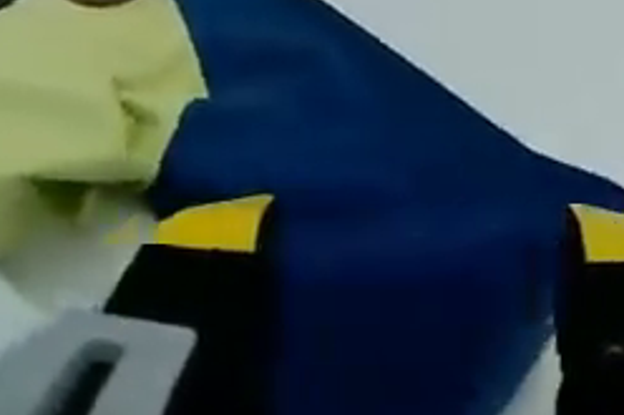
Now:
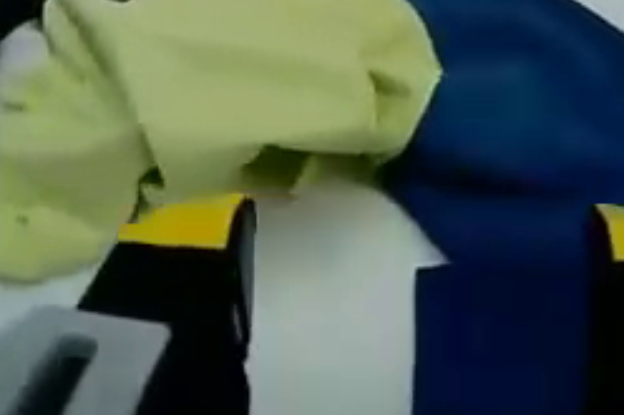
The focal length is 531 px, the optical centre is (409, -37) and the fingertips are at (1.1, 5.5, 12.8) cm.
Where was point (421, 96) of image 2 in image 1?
[169, 124]
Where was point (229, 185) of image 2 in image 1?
[14, 217]
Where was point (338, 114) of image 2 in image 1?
[94, 145]
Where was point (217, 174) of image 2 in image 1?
out of view
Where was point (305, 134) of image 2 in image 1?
[65, 166]
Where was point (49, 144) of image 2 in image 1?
out of view
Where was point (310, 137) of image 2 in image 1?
[73, 168]
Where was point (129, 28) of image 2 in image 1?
out of view
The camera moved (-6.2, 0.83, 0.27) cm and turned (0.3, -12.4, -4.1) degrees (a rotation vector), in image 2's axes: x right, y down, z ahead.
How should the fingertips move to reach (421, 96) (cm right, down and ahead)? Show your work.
In image 1: (169, 124)
Lens distortion: too large to triangulate
Depth ≈ 20.0 cm
Right of the camera = (x - centre x) * depth / focal length = (421 - 409) * 20.0 / 531 = 0.5 cm
Down from the camera = (y - centre y) * depth / focal length = (96 - (-37)) * 20.0 / 531 = 5.0 cm
From the fingertips = (right, down, depth) - fingertips = (0.5, 5.0, 20.0) - (1.1, 5.5, 12.8) = (-0.6, -0.5, 7.2) cm
Between the fingers? no
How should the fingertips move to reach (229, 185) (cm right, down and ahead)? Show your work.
In image 1: (14, 217)
Lens distortion: too large to triangulate
Depth ≈ 17.8 cm
Right of the camera ≈ -6.7 cm
Down from the camera ≈ 8.3 cm
From the fingertips = (right, down, depth) - fingertips = (-6.7, 8.3, 17.8) - (1.1, 5.5, 12.8) = (-7.8, 2.8, 5.0) cm
Between the fingers? no
